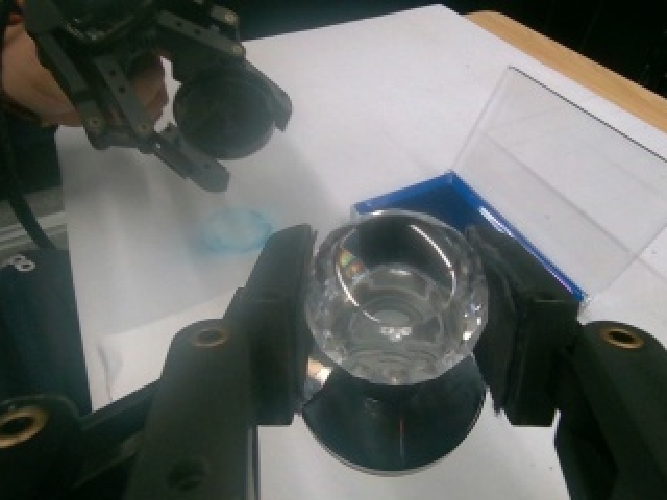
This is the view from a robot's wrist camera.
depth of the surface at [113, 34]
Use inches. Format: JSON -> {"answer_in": 9.2}
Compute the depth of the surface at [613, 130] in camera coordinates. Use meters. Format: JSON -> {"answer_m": 0.243}
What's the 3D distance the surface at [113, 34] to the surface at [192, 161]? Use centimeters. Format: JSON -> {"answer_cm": 7.6}
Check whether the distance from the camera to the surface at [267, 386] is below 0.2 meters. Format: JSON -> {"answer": true}
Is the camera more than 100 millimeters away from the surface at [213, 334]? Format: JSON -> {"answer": false}
